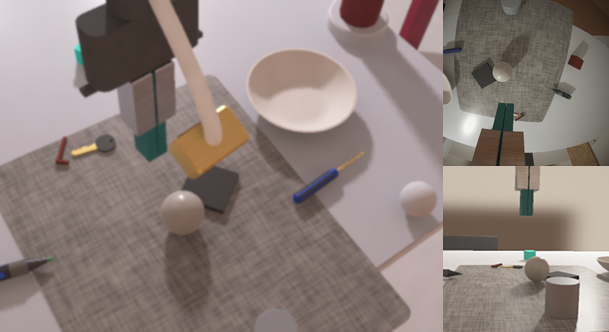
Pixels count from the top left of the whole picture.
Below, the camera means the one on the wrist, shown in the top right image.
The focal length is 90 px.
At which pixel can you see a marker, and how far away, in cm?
[562,93], 27.1 cm

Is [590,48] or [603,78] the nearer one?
[590,48]

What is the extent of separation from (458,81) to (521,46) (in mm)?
224

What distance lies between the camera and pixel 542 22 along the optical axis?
19.9cm

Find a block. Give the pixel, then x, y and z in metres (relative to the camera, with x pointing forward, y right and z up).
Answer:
[575,61], at (0.221, 0.141, 0.059)

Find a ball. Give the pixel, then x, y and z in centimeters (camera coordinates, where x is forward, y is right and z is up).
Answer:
[502, 71], at (18.9, -5.1, 2.5)

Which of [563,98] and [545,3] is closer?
[545,3]

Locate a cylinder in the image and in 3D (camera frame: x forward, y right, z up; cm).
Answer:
(511, 3), at (13.8, -2.3, 17.1)

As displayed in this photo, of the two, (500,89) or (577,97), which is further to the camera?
(577,97)

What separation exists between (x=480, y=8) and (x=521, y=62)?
195mm

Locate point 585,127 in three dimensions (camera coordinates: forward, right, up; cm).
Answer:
(42.0, 37.7, -25.9)

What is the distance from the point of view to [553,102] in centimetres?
30.2

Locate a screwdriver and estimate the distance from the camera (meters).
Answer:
[450, 50], 0.177 meters

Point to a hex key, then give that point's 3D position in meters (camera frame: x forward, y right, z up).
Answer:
[520,117], at (0.303, -0.018, -0.122)

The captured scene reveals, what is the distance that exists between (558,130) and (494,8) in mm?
532

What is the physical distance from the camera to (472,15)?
0.534ft

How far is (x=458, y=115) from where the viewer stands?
28.1 cm

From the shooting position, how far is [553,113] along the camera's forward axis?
32.5 cm

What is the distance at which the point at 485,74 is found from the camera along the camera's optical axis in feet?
0.740

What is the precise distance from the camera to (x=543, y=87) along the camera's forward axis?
0.892 feet

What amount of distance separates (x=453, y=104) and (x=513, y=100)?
0.243m

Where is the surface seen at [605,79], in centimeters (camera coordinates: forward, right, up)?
(30.2, 36.9, 2.0)

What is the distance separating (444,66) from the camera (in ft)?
0.661
